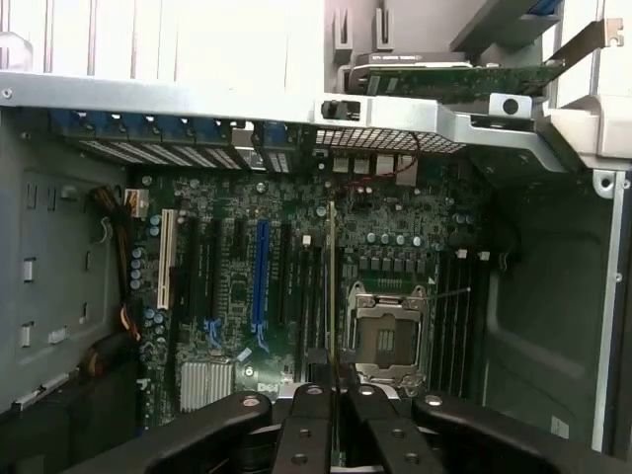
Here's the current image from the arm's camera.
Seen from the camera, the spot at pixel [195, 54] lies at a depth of 36 centimeters.
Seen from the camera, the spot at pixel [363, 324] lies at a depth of 35 centimeters.
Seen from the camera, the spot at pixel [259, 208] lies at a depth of 35 centimeters.
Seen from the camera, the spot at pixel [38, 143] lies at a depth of 22 centimeters.
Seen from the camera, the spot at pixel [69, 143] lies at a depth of 25 centimeters.
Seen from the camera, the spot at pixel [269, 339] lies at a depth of 35 centimeters.
